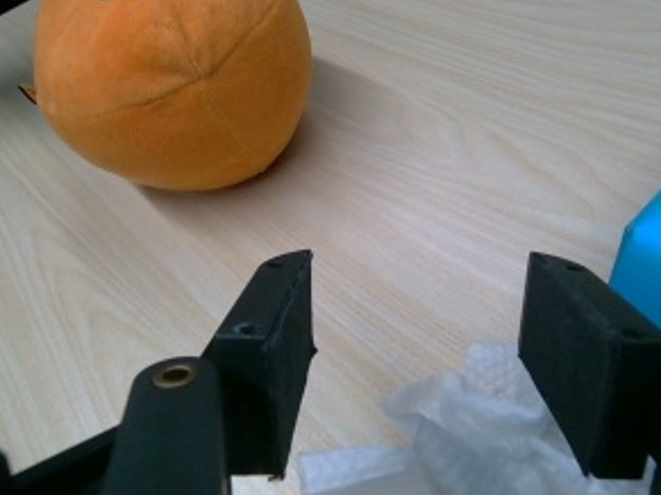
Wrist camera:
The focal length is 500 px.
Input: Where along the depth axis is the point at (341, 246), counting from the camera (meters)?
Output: about 0.22 meters
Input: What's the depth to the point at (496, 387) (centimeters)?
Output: about 15 centimeters
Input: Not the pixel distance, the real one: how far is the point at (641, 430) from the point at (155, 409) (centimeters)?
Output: about 7 centimeters
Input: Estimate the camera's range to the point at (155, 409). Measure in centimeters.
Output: about 6 centimeters
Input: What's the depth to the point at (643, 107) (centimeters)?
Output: about 22 centimeters
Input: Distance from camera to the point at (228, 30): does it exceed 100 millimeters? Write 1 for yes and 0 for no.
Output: 1
